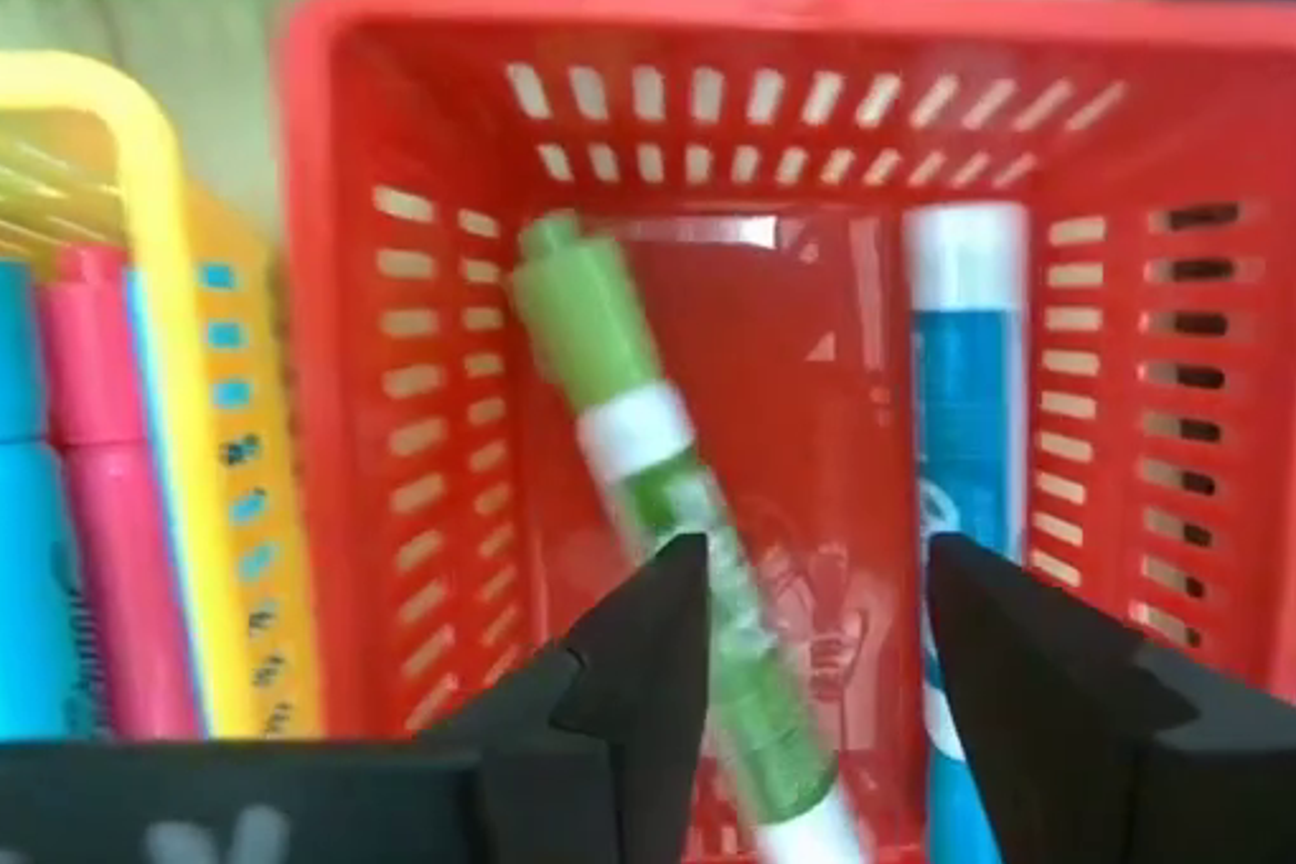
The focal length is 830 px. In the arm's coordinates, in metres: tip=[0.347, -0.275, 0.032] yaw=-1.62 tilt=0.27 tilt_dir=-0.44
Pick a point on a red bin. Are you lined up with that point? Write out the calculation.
Red bin: pixel (1246, 260)
Where the gripper would land: (777, 500)
Error right in the image ≈ 0.052 m
Error up in the image ≈ 0.039 m
Image right, in the arm's axes = (cos(yaw), sin(yaw)) = (cos(-1.62), sin(-1.62)) = (-0.049, -0.999)
Image up, in the arm's axes = (-sin(yaw), cos(yaw)) = (0.999, -0.049)
Move = error right · image right + error up · image up = 0.052 · (-0.049, -0.999) + 0.039 · (0.999, -0.049) = (0.036, -0.054) m
Goal = tip + move = (0.347, -0.275) + (0.036, -0.054) = (0.383, -0.329) m
Length of the move = √(0.036² + (-0.054)²) = 0.065 m
Lined up (within 0.02 m)? 0.065 ≥ 0.02, so no
